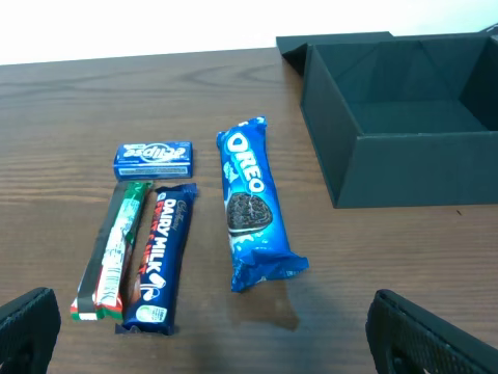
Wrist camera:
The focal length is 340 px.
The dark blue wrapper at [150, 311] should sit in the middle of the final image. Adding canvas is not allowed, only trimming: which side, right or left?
right
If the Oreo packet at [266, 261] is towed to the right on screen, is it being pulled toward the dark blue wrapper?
no
